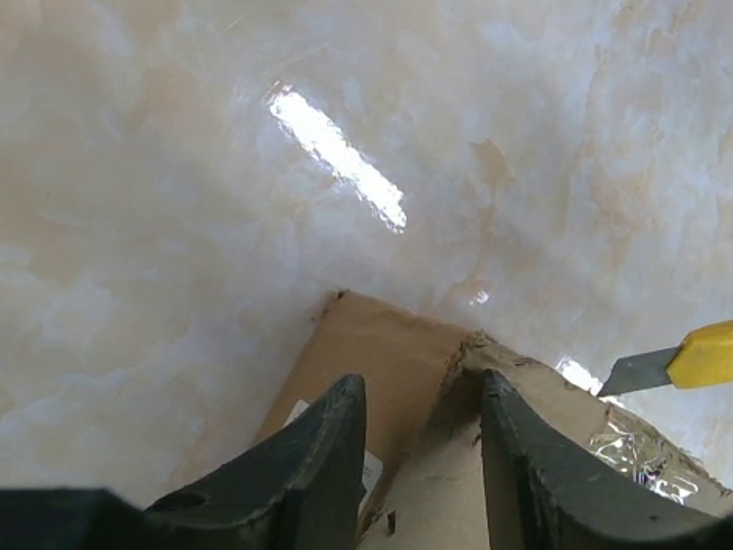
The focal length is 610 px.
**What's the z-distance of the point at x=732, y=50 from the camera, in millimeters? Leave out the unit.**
309

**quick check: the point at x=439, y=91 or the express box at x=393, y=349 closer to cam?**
express box at x=393, y=349

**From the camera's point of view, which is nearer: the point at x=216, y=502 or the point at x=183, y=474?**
point at x=216, y=502

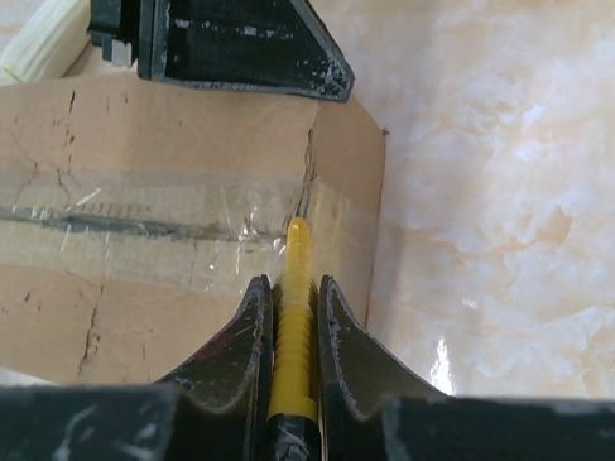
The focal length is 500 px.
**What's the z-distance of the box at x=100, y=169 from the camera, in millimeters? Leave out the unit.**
262

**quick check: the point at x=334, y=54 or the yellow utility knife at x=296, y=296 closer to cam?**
yellow utility knife at x=296, y=296

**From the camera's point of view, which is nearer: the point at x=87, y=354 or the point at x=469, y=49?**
point at x=87, y=354

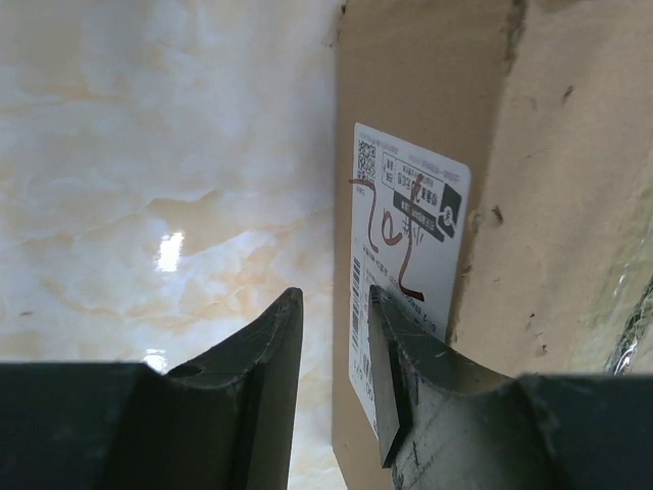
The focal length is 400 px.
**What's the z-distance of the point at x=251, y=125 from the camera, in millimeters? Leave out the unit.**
169

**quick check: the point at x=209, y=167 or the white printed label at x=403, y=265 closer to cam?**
white printed label at x=403, y=265

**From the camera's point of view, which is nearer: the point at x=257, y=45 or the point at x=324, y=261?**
point at x=257, y=45

